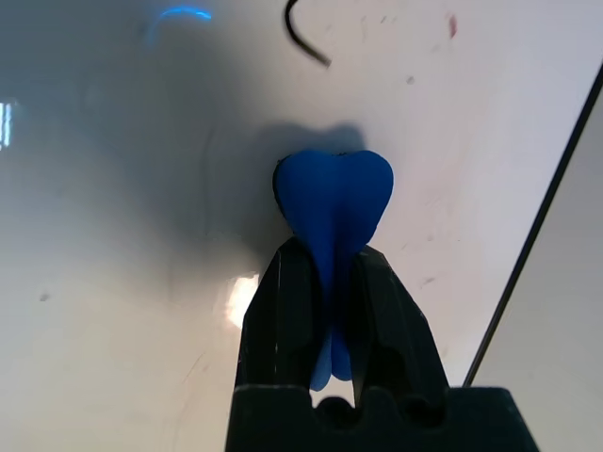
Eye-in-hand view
Relative to the camera, is pixel (300, 349) farther off than the eraser at pixel (334, 193)? True or false?

False

farther from camera: pixel (90, 427) or pixel (335, 410)?

pixel (90, 427)

Can you tell if pixel (64, 65) is closer to the camera than pixel (384, 154)? True or false?

True

how far away is pixel (285, 284) from the eraser at pixel (334, 193)
Give it in cm.

3.1

